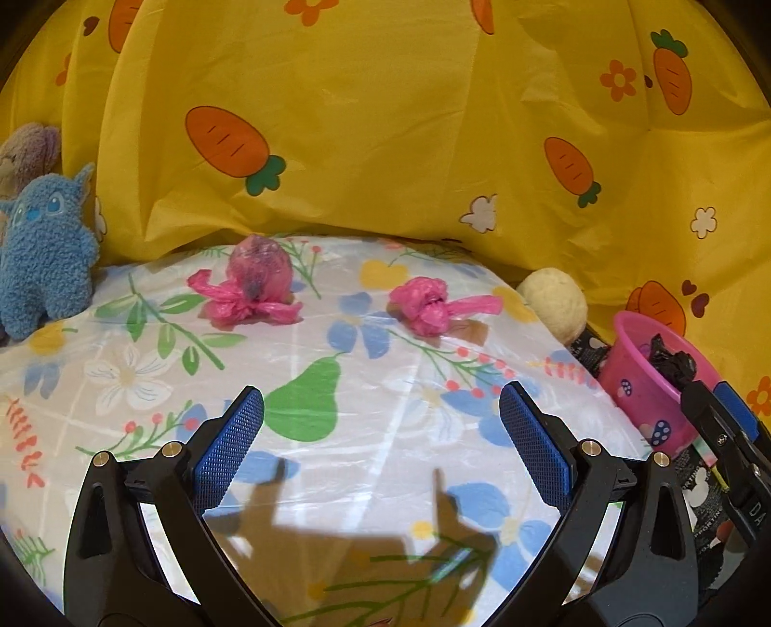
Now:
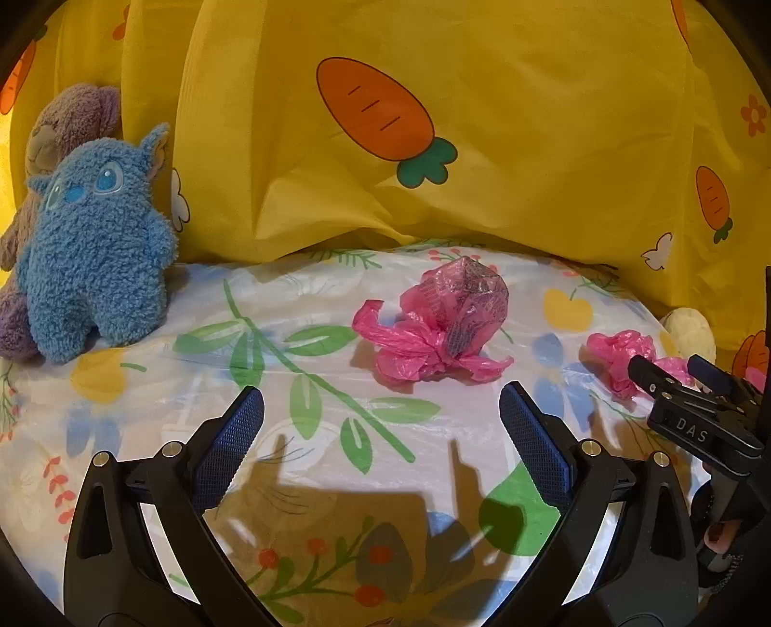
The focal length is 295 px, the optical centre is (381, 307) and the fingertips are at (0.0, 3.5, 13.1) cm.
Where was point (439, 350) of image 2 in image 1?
[242, 297]
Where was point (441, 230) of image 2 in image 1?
[286, 226]
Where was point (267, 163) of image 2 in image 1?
[151, 189]
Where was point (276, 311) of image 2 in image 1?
[158, 289]
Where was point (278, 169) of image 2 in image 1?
[160, 192]
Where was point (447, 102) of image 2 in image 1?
[276, 126]
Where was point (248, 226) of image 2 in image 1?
[140, 233]
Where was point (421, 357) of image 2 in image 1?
[231, 303]
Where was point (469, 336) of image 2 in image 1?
[257, 284]
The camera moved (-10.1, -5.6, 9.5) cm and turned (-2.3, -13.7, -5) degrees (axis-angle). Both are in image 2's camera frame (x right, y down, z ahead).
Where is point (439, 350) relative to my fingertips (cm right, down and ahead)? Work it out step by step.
In image 1: (242, 297)
Lens distortion: too large to triangulate
Depth ≈ 17.7 cm
Right of the camera = (x − centre x) × depth ÷ focal length = (439 − 381) × 17.7 ÷ 295 = 3.5 cm
Down from the camera = (y − centre y) × depth ÷ focal length = (350 − 307) × 17.7 ÷ 295 = 2.6 cm
Offset = (right, down, depth) − fingertips = (3.5, 2.6, 17.7) − (0.0, 3.5, 13.1) = (3.5, -0.9, 4.6) cm
Would the fingertips close on that exact spot? no
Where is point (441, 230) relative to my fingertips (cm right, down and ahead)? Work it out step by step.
In image 1: (286, 226)
Lens distortion: too large to triangulate
Depth ≈ 31.0 cm
Right of the camera ≈ 6.6 cm
Down from the camera ≈ -8.5 cm
Offset = (right, down, depth) − fingertips = (6.6, -8.5, 31.0) − (0.0, 3.5, 13.1) = (6.6, -12.0, 17.9) cm
Would the fingertips close on that exact spot? no
